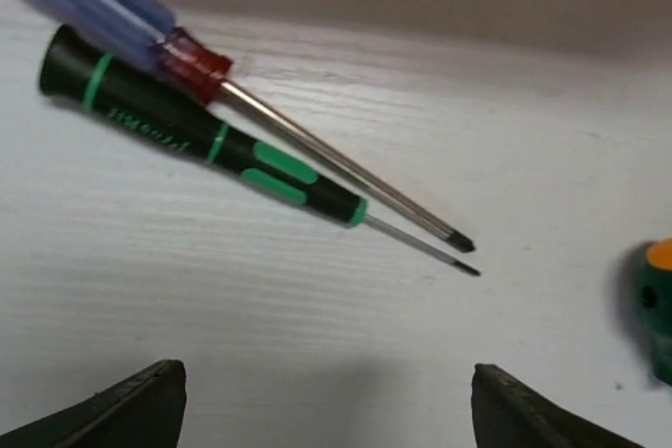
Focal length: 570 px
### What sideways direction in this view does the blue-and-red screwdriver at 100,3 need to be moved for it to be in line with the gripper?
Right.

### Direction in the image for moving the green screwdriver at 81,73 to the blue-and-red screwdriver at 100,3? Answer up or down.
Up.

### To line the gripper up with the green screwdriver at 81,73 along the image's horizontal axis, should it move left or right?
Left.

